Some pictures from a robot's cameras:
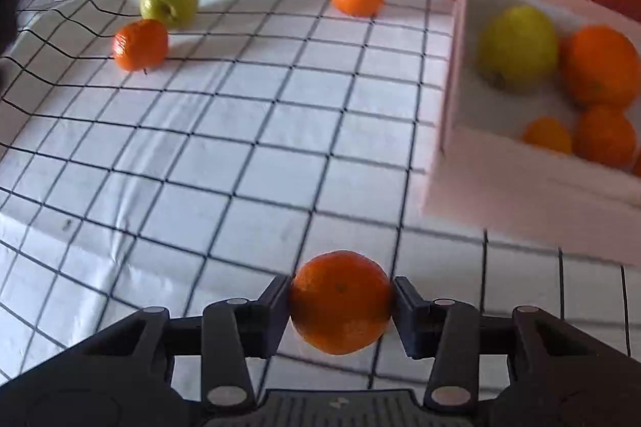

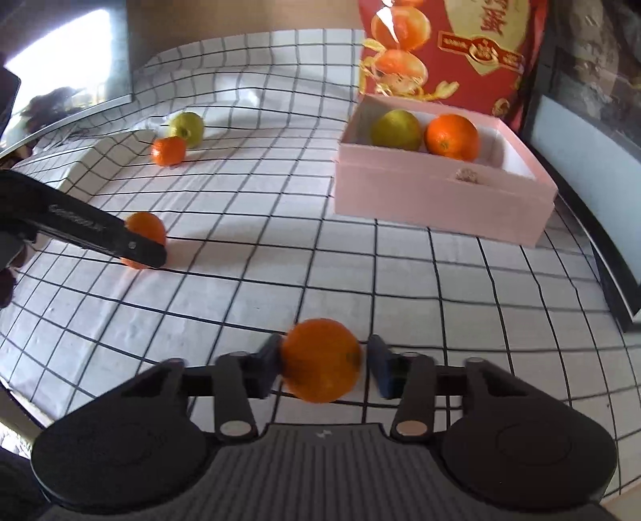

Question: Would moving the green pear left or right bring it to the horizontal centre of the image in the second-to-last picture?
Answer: left

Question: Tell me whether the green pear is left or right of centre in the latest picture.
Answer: left

